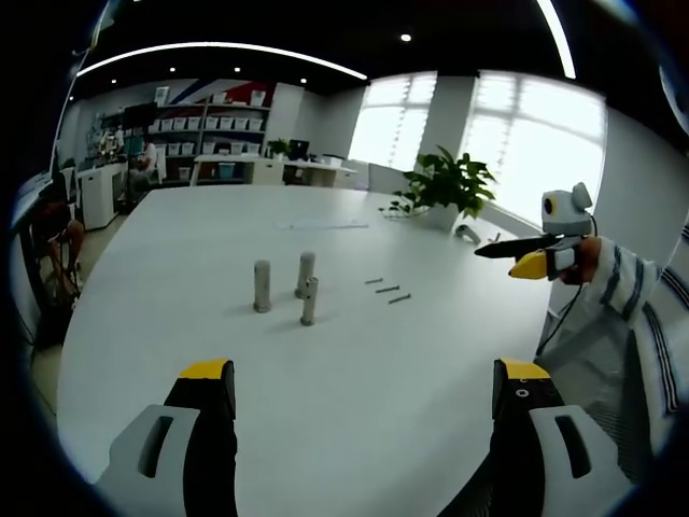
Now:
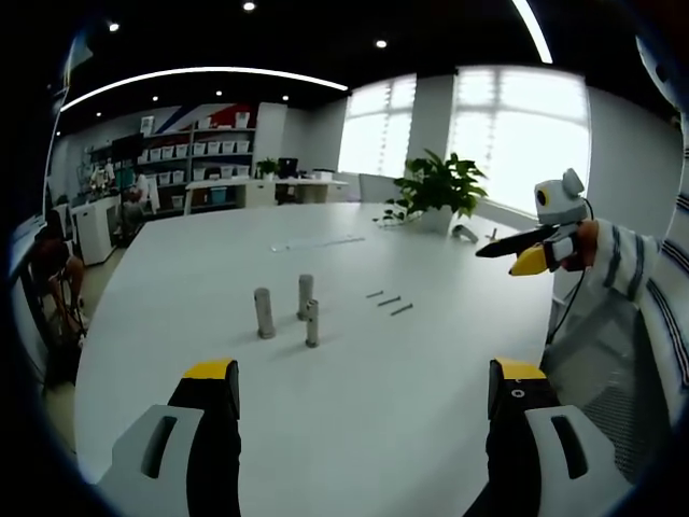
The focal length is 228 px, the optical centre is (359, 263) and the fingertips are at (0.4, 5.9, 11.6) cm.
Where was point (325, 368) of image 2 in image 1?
[321, 348]
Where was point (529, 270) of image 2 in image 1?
[528, 275]
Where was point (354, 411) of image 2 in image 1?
[345, 394]
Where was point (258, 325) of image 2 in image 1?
[255, 299]
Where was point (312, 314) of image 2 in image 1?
[311, 292]
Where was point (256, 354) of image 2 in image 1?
[251, 328]
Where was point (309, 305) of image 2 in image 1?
[309, 282]
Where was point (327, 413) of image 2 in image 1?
[318, 393]
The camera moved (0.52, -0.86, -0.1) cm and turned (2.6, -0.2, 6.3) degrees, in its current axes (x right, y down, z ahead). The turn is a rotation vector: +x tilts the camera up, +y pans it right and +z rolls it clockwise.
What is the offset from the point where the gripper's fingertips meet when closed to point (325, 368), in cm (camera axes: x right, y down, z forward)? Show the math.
In image 1: (321, 348)
Lens distortion: small
Without the rotation = (321, 348) rotated by (-2.6, 0.2, -6.3) degrees = (331, 364)
Parallax in x = 331 - 325 = 6 px, too small to triangulate
Depth ≈ 23.7 cm
Right of the camera ≈ -3.9 cm
Down from the camera ≈ 12.0 cm
Offset = (right, down, depth) - fingertips = (-3.9, 12.0, 23.7) - (0.4, 5.9, 11.6) = (-4.3, 6.1, 12.1) cm
Between the fingers? no
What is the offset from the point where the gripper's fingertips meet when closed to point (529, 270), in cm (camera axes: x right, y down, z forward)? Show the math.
In image 1: (528, 275)
Lens distortion: too large to triangulate
Depth ≈ 19.0 cm
Right of the camera ≈ 17.7 cm
Down from the camera ≈ 0.8 cm
Offset = (right, down, depth) - fingertips = (17.7, 0.8, 19.0) - (0.4, 5.9, 11.6) = (17.3, -5.1, 7.4) cm
Between the fingers? no
